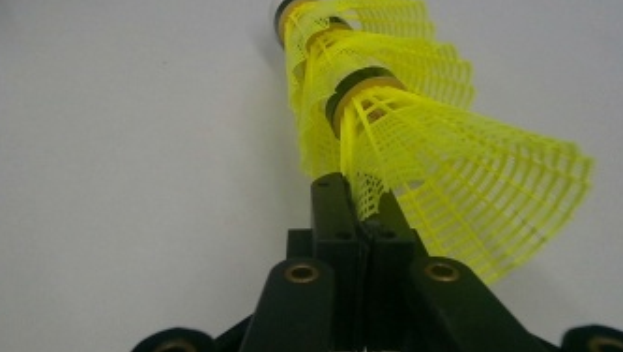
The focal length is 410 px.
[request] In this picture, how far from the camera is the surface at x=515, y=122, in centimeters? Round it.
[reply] 19 cm
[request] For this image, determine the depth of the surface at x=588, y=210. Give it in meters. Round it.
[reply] 0.16 m
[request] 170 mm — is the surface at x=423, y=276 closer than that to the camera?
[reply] Yes
